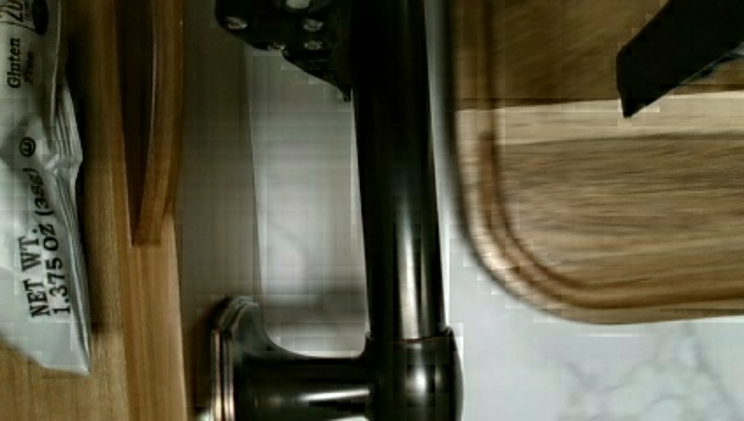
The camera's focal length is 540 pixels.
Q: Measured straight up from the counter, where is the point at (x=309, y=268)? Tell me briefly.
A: Measured up from the counter, the point at (x=309, y=268) is at 0.0 cm.
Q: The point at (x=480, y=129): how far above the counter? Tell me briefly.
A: The point at (x=480, y=129) is 1.5 cm above the counter.
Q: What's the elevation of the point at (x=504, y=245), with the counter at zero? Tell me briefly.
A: Relative to the counter, the height of the point at (x=504, y=245) is 1.5 cm.
